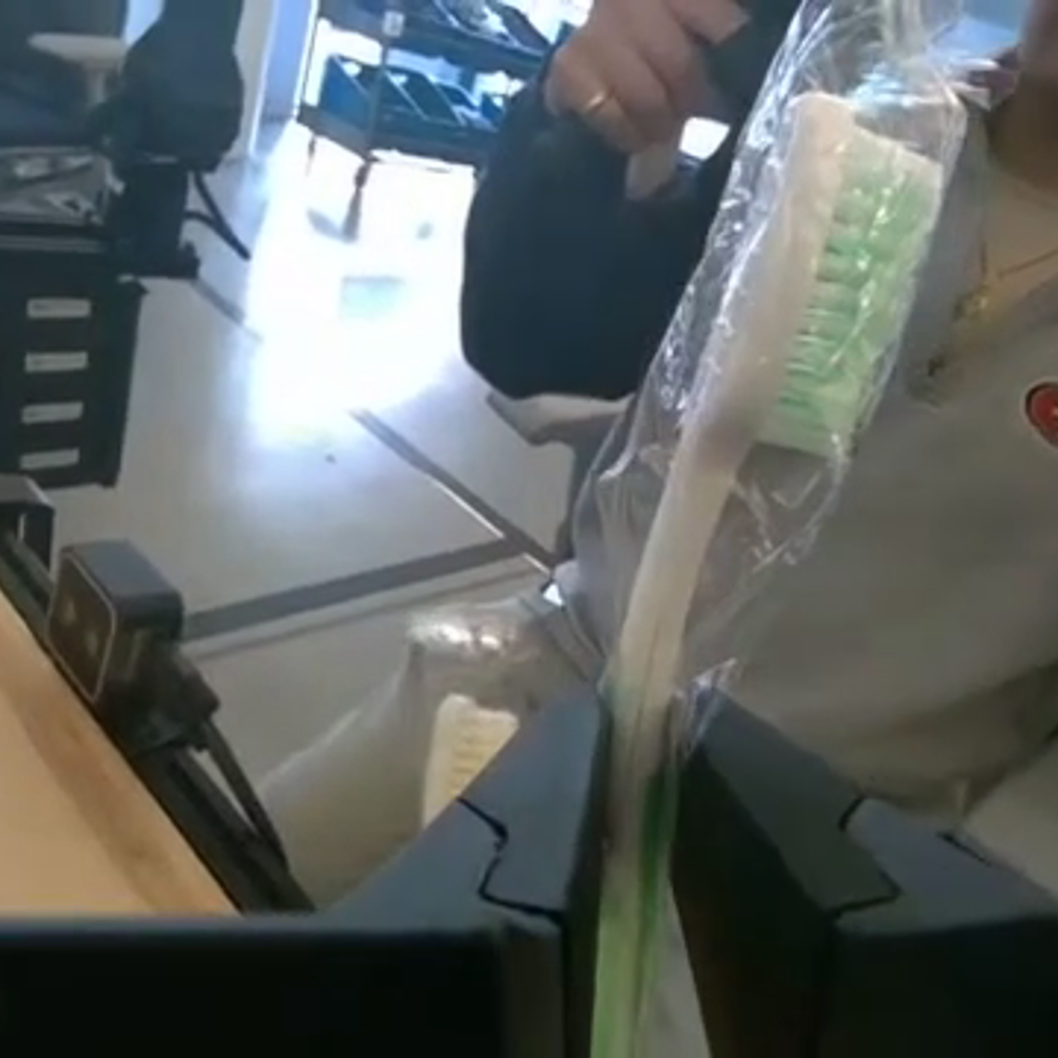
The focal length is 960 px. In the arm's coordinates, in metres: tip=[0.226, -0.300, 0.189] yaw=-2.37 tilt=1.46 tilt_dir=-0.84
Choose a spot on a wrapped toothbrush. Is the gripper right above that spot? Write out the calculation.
Wrapped toothbrush: pixel (783, 265)
Where the gripper would land: (637, 704)
Error right in the picture ~ -0.002 m
Error up in the picture ~ 0.004 m
Picture right, in the arm's axes = (cos(yaw), sin(yaw)) = (cos(-2.37), sin(-2.37)) = (-0.717, -0.697)
Picture up, in the arm's axes = (-sin(yaw), cos(yaw)) = (0.697, -0.717)
Move = error right * picture right + error up * picture up = -0.002 * (-0.717, -0.697) + 0.004 * (0.697, -0.717) = (0.004, -0.001) m
New position = tip + move = (0.226, -0.300) + (0.004, -0.001) = (0.230, -0.301) m
Length of the move = sqrt(0.004**2 + (-0.001)**2) = 0.004 m
Lined up (within 0.02 m)? 0.004 < 0.02, so yes
